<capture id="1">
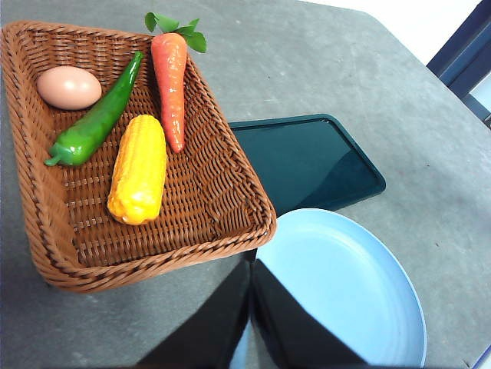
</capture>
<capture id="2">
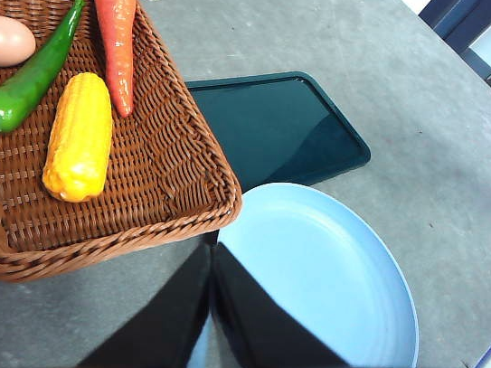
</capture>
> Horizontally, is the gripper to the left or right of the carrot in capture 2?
Right.
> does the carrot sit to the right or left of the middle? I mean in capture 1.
Left.
